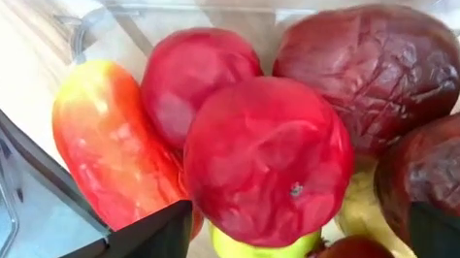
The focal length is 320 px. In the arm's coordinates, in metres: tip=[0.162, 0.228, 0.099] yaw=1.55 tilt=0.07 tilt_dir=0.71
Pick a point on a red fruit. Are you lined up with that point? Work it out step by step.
Red fruit: at (267, 158)
Where the gripper would land: (303, 212)
Gap right in the picture: about -0.012 m
Gap up in the picture: about 0.022 m
Picture right, in the arm's axes = (cos(yaw), sin(yaw)) = (cos(1.55), sin(1.55)) = (0.021, 1.000)
Picture up, in the arm's axes = (-sin(yaw), cos(yaw)) = (-1.000, 0.021)
Move = gap right * picture right + gap up * picture up = -0.012 * (0.021, 1.000) + 0.022 * (-1.000, 0.021) = (-0.022, -0.012) m
New position = tip + move = (0.162, 0.228) + (-0.022, -0.012) = (0.140, 0.216) m
Length of the move = sqrt((-0.022)^2 + (-0.012)^2) = 0.025 m
Lined up (within 0.02 m)? 0.025 >= 0.02, so no
